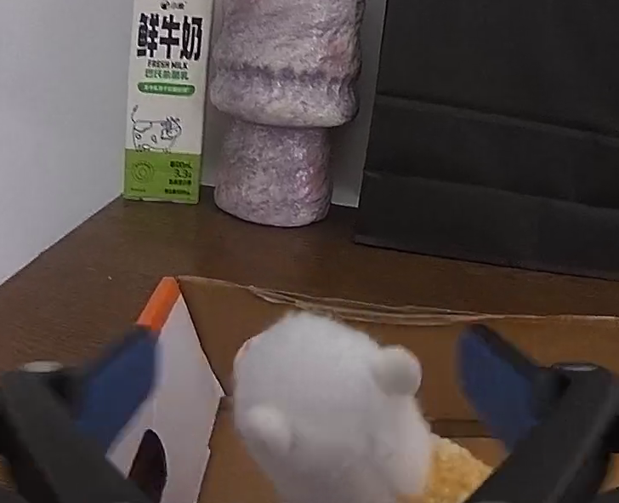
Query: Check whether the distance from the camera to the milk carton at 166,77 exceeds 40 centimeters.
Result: Yes.
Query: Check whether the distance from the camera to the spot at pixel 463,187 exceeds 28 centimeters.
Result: Yes.
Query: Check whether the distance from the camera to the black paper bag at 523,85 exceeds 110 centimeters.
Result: No.
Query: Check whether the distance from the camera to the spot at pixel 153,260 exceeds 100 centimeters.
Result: No.
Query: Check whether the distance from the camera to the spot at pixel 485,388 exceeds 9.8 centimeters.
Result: Yes.
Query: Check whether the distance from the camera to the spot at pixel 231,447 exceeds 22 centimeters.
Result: Yes.
